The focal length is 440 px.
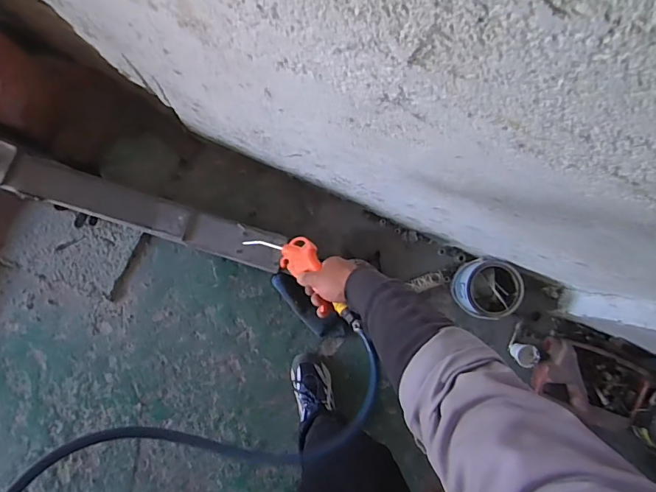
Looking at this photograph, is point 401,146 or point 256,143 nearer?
point 401,146

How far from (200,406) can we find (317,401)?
34.7 cm

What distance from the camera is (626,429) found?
1.30 m

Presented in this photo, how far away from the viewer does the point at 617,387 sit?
1.30m

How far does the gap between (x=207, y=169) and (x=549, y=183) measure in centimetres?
95.9

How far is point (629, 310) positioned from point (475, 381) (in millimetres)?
849

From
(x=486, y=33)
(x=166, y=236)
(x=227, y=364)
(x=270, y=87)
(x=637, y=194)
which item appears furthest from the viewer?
(x=227, y=364)

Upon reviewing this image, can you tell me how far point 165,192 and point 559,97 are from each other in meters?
1.13

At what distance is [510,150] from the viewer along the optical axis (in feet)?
1.76

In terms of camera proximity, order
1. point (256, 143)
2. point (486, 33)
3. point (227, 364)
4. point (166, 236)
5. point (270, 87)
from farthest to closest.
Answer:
point (227, 364) > point (166, 236) > point (256, 143) > point (270, 87) > point (486, 33)

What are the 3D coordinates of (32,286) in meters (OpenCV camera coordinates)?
(-0.814, 0.113, 1.227)

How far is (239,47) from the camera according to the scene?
1.862ft

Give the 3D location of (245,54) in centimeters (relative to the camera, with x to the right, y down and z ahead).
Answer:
(-10.7, -25.1, 58.2)

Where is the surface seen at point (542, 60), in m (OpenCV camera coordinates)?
(0.173, -0.149, 0.358)

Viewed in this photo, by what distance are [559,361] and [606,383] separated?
0.16 m

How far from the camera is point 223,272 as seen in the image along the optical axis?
128.5 cm

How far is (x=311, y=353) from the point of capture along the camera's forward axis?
130.5cm

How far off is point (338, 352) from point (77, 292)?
29.92 inches

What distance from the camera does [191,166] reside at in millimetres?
1282

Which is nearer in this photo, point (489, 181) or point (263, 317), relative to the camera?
point (489, 181)

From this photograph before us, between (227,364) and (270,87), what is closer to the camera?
(270,87)

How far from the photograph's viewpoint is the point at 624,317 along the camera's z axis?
41.07 inches

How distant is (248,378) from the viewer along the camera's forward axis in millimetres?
1294
